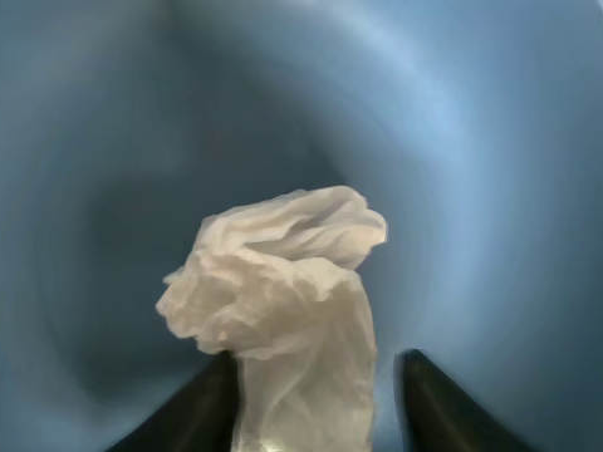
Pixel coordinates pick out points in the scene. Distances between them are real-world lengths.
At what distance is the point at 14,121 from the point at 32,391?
0.235 ft

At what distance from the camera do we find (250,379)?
88mm

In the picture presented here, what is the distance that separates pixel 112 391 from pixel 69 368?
13 mm

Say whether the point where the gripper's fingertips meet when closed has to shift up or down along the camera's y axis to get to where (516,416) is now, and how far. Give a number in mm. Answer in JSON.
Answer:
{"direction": "down", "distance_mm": 18}

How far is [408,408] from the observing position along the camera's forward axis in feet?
0.27

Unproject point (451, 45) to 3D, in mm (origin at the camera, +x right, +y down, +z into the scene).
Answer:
(45, -54, 119)

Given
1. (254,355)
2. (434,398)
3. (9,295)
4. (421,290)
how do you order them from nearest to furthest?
(434,398)
(254,355)
(9,295)
(421,290)

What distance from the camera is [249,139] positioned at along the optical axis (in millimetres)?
129

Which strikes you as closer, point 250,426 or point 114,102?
point 250,426

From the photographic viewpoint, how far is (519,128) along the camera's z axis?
0.383 feet

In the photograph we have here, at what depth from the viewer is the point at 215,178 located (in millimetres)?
127

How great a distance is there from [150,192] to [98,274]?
0.03 m

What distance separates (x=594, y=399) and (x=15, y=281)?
6.00 inches

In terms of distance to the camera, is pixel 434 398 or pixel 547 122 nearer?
pixel 434 398

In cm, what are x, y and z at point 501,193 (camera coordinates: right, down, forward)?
(6.2, -1.0, 12.3)

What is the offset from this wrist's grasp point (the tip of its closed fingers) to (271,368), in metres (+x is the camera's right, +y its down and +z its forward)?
(-0.009, -0.003, -0.007)

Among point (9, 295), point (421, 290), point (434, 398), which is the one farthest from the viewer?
point (421, 290)

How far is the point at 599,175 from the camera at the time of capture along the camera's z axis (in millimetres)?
103

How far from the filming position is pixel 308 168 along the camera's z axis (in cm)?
13.1

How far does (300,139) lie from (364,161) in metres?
0.02

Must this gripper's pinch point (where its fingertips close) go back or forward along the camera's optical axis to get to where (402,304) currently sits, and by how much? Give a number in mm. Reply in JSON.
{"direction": "forward", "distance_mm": 36}

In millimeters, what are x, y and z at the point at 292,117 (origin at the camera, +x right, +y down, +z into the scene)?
(-3, -35, 130)

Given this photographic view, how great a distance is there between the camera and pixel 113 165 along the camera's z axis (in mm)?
121

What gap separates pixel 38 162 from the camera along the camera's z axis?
0.374 ft

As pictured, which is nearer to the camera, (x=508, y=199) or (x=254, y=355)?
(x=254, y=355)

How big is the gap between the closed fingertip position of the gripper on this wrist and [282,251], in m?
0.03
